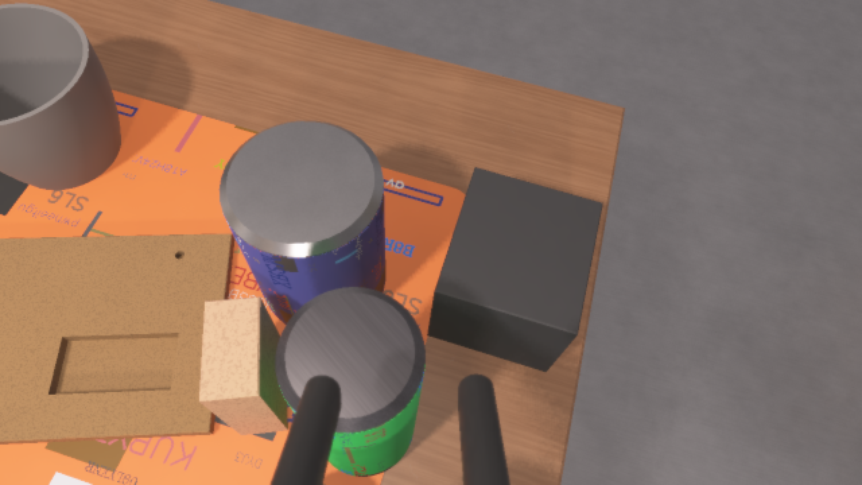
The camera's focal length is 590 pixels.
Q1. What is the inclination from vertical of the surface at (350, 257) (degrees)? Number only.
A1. 0

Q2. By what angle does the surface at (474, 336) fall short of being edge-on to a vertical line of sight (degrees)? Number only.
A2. 0

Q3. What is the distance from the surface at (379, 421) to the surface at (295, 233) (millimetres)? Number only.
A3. 93

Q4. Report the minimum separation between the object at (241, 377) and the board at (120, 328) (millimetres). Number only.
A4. 12

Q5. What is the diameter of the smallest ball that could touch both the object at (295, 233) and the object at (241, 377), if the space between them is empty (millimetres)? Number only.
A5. 11

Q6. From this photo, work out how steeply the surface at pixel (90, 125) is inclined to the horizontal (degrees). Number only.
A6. 84

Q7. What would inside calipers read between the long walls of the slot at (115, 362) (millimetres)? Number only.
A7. 32

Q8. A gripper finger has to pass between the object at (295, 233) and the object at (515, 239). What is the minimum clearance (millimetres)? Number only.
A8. 33

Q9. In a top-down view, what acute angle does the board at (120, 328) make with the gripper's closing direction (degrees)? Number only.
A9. 3

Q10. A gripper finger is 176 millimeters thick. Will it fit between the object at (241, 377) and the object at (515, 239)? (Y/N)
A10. N

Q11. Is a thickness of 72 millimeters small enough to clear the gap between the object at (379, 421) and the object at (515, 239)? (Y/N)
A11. N

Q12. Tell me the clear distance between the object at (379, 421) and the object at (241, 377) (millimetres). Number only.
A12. 15

